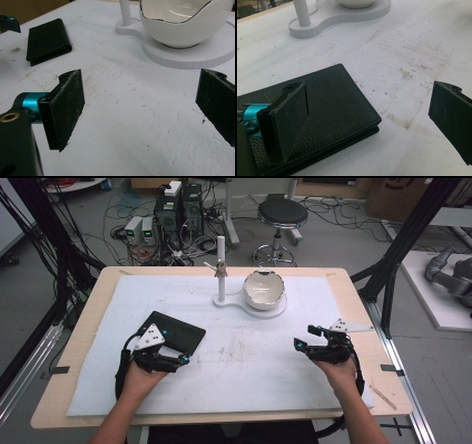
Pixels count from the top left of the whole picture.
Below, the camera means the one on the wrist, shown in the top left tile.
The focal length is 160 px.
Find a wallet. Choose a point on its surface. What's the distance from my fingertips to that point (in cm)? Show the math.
Where the fingertips would meet: pixel (140, 97), depth ≈ 11.2 cm
Wallet: pixel (47, 38), depth ≈ 37.6 cm
Forward = object depth - fingertip depth = 37.6 - 11.2 = 26.4 cm
Right of the fingertips ≈ -19.9 cm
Down from the fingertips ≈ -12.4 cm
Straight-line distance = √(forward² + right² + down²) = √(26.4² + (-19.9)² + (-12.4)²) = 35.3 cm
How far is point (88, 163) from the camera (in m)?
0.17
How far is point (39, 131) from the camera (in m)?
0.21
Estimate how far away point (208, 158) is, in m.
0.15
